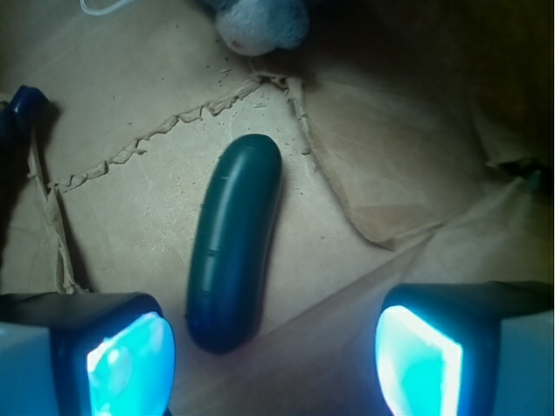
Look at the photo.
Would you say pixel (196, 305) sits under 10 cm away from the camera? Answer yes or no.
Yes
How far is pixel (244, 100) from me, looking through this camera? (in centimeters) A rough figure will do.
11 cm
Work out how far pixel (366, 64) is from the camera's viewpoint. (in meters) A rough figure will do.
0.11 m
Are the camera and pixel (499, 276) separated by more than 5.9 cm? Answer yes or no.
Yes
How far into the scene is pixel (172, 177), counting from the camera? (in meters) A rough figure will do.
0.11 m
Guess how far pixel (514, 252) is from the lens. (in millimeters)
97 mm
